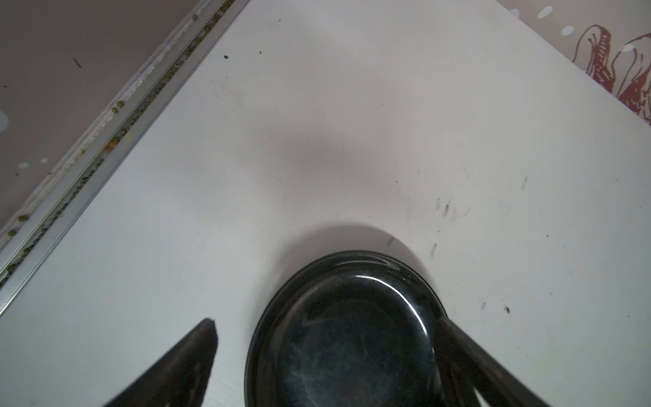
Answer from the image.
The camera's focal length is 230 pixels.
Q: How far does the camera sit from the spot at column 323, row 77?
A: 198mm.
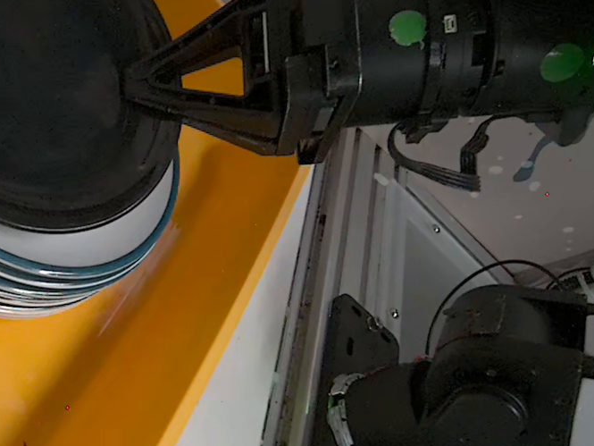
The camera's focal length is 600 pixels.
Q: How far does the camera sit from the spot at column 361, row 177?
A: 644mm.
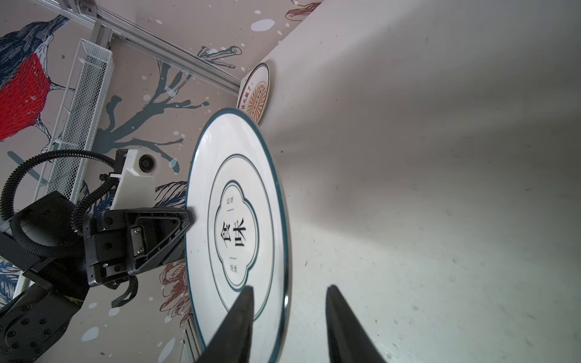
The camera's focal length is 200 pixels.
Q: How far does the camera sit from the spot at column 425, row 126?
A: 189mm.
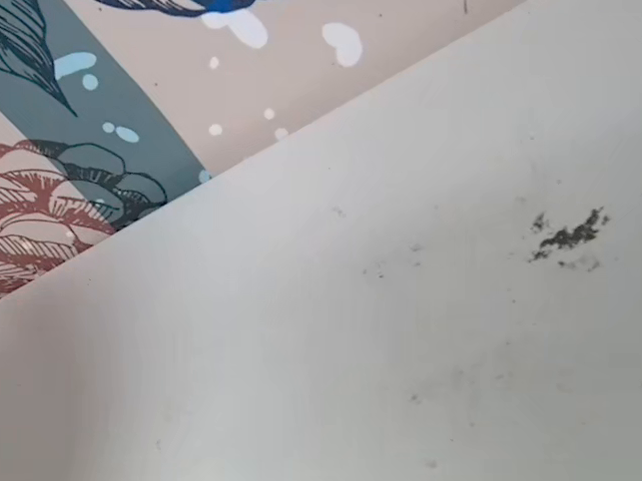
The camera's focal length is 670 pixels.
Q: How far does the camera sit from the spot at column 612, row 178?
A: 316mm.
